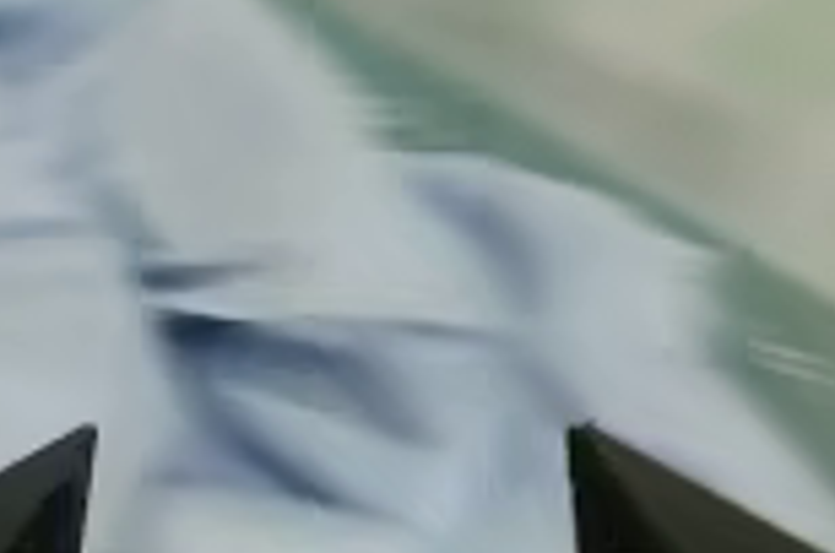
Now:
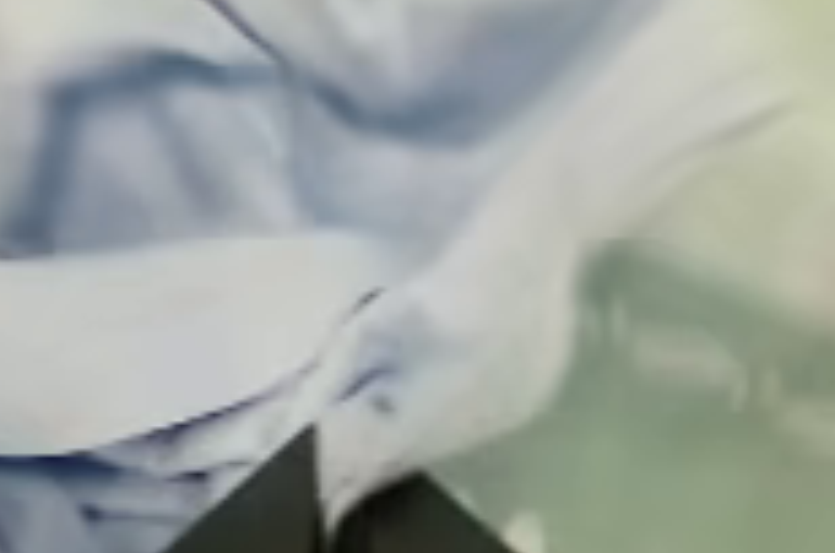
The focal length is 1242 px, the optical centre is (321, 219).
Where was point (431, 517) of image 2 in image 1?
on the gripper
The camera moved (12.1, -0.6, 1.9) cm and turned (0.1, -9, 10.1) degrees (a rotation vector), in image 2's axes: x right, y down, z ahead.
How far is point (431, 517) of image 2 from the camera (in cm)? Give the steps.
In image 1: it moves with the camera, so can't triangulate
Depth ≈ 15.6 cm
